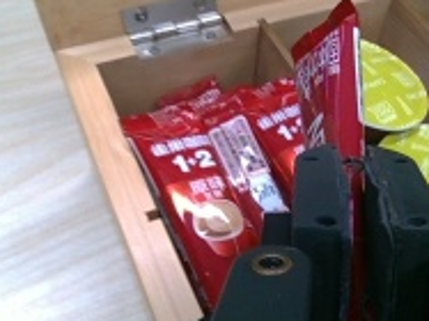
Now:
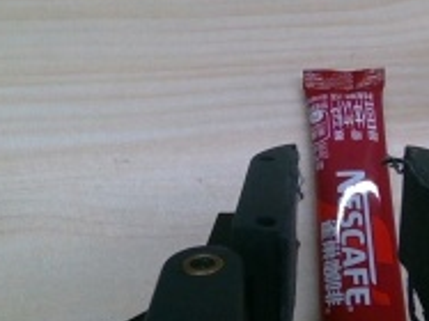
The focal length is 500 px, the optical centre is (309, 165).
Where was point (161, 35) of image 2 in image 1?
out of view
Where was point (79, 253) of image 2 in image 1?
out of view
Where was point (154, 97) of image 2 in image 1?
out of view
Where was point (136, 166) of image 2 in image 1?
out of view
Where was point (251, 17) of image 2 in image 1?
out of view
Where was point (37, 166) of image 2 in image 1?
out of view
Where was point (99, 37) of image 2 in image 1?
out of view
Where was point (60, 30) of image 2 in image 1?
out of view
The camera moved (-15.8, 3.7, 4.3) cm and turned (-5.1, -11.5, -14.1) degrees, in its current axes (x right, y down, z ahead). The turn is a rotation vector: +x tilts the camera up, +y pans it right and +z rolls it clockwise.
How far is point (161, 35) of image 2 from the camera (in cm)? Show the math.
Match in image 1: out of view, so can't triangulate
Depth by eye ≈ 17.5 cm
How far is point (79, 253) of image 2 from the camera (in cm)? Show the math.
Match in image 1: out of view, so can't triangulate
Depth by eye ≈ 13.6 cm
